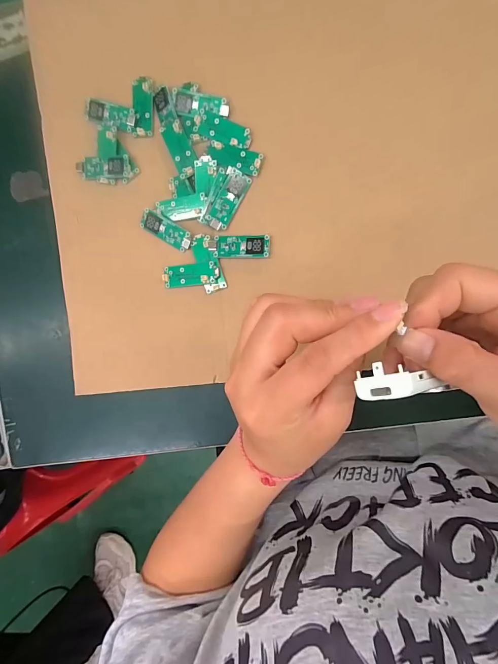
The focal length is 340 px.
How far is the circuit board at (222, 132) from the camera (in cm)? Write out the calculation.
Opposite edges: (193, 128), (251, 140)
Actual span ≈ 5.0 cm
Span in pixels = √((251 − 193)² + (140 − 128)²) = 59 px
Depth = focal length × actual span ÷ span in pixels = 340 × 5.0 ÷ 59 = 28.8 cm
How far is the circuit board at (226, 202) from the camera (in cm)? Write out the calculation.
Opposite edges: (238, 170), (210, 227)
Actual span ≈ 5.5 cm
Span in pixels = √((238 − 210)² + (227 − 170)²) = 64 px
Depth = focal length × actual span ÷ span in pixels = 340 × 5.5 ÷ 64 = 29.2 cm
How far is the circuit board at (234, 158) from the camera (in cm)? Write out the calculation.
Opposite edges: (206, 150), (261, 166)
Actual span ≈ 4.8 cm
Span in pixels = √((261 − 206)² + (166 − 150)²) = 57 px
Depth = focal length × actual span ÷ span in pixels = 340 × 4.8 ÷ 57 = 28.6 cm
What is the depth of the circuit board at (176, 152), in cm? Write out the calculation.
Opposite edges: (167, 122), (191, 176)
Actual span ≈ 5.1 cm
Span in pixels = √((191 − 167)² + (176 − 122)²) = 59 px
Depth = focal length × actual span ÷ span in pixels = 340 × 5.1 ÷ 59 = 29.4 cm
